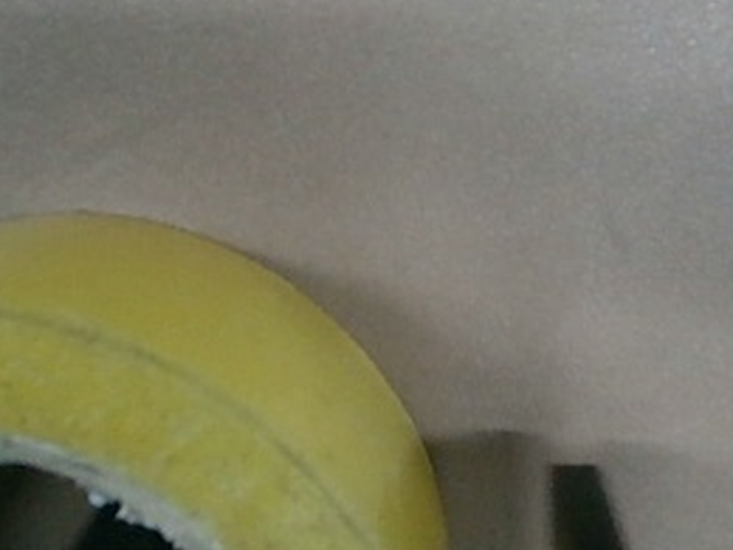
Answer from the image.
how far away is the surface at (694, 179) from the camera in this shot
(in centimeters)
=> 15.0 cm.
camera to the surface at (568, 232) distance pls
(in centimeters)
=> 15.2 cm.
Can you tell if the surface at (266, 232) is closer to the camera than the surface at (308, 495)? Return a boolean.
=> False
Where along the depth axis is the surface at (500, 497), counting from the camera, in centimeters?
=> 16.2 cm.
